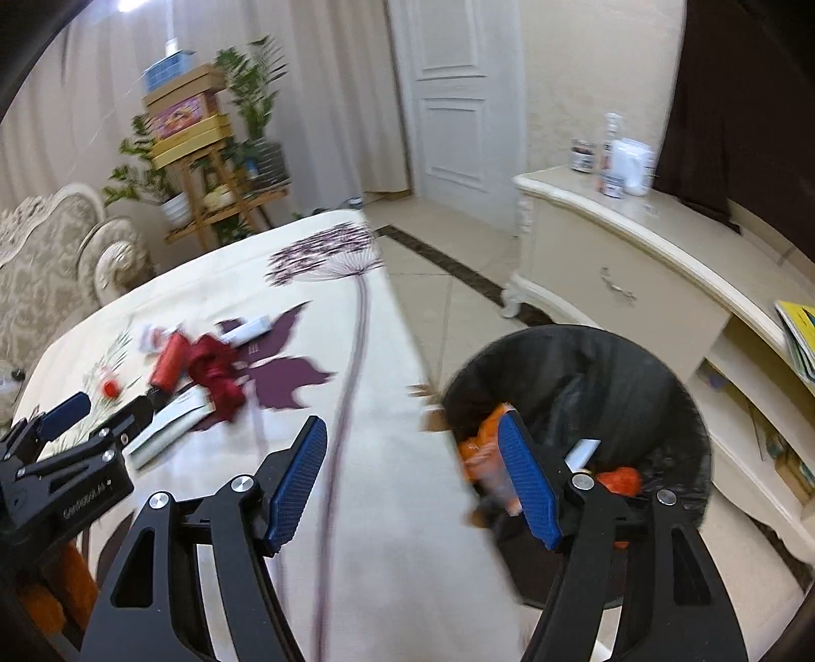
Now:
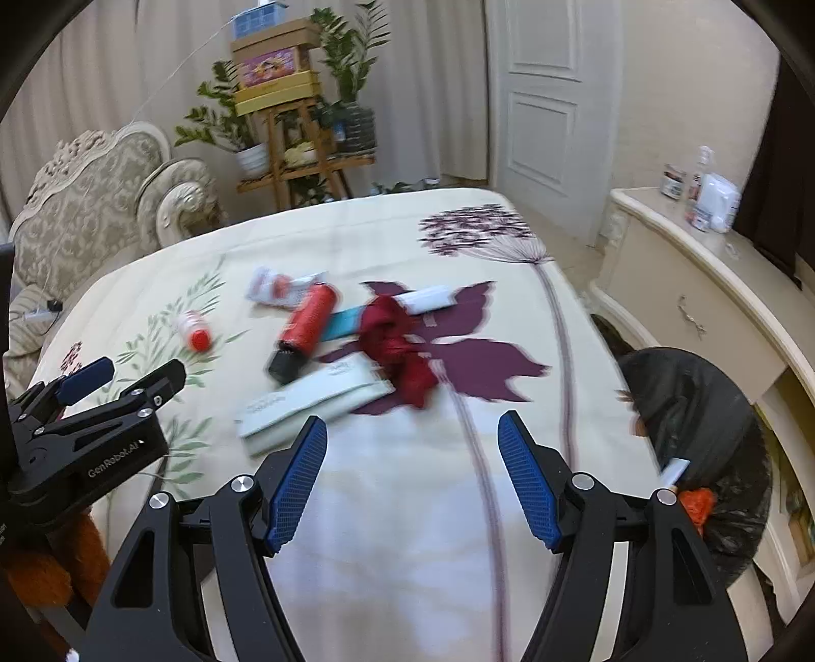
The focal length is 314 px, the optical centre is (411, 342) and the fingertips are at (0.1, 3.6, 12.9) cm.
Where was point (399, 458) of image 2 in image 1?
[215, 463]
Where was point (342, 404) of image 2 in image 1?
[181, 424]
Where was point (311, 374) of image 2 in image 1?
[168, 405]
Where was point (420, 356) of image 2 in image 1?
[235, 379]
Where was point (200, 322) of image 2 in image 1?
[109, 375]
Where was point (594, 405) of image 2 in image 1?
[377, 404]
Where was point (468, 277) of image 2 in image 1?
[291, 301]
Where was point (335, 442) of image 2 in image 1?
[180, 455]
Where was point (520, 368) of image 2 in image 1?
[308, 378]
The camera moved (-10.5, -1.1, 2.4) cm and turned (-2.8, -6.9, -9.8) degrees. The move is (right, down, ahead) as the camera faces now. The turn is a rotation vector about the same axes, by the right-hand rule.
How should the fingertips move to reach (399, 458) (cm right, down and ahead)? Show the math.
Same point in image 1: (215, 463)
Lens distortion: too large to triangulate
Estimated depth ≈ 14.6 cm
Right of the camera ≈ -0.6 cm
Down from the camera ≈ 5.7 cm
From the fingertips = (right, down, depth) − fingertips = (-0.6, 5.7, 14.6) − (0.1, 3.6, 12.9) = (-0.7, 2.1, 1.7) cm
Between the fingers? no
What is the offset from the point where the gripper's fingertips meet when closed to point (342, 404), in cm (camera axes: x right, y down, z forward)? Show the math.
Same point in image 1: (181, 424)
Lens distortion: too large to triangulate
Estimated depth ≈ 16.2 cm
Right of the camera ≈ -3.7 cm
Down from the camera ≈ 3.3 cm
From the fingertips = (right, down, depth) − fingertips = (-3.7, 3.3, 16.2) − (0.1, 3.6, 12.9) = (-3.8, -0.3, 3.3) cm
Between the fingers? no
